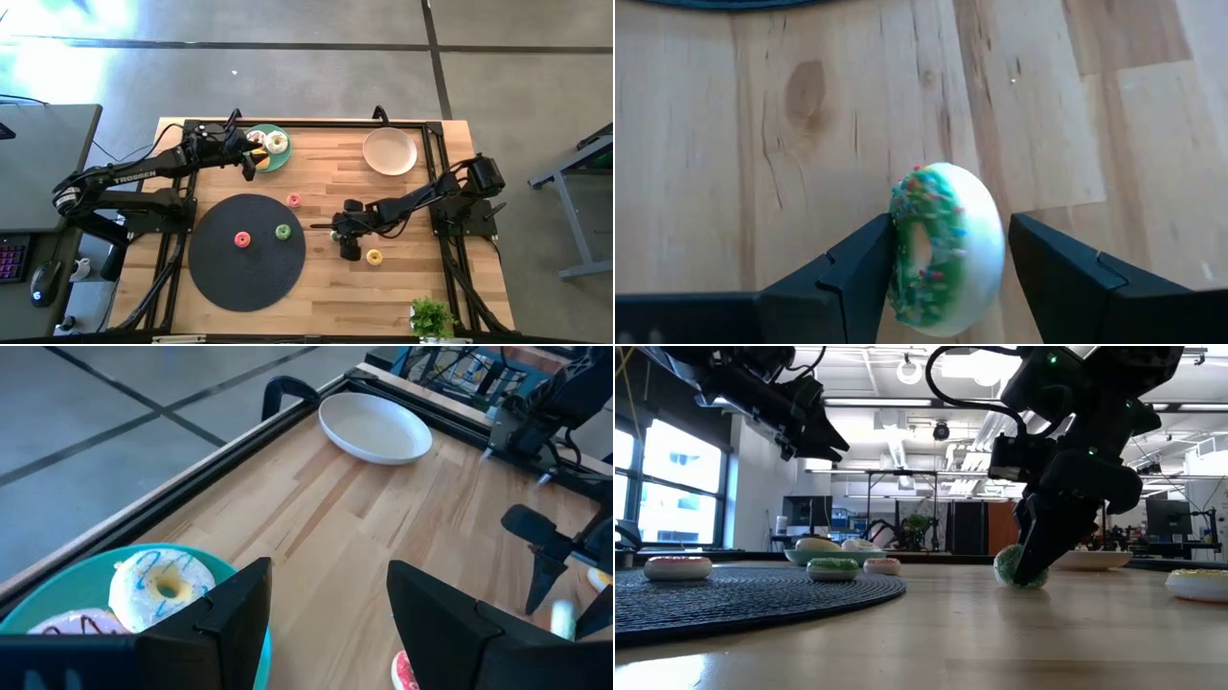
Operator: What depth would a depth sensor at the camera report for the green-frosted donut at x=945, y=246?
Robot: about 8.9 cm
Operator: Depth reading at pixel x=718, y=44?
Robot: about 13.1 cm
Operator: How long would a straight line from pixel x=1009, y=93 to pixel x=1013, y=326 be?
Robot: about 8.4 cm
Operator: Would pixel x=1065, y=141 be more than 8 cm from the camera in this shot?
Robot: yep
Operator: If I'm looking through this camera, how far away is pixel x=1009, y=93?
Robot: about 12.0 cm
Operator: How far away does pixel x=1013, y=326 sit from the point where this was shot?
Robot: about 10.6 cm
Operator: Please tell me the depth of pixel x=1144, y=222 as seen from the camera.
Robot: about 11.0 cm
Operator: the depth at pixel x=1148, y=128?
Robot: about 11.5 cm
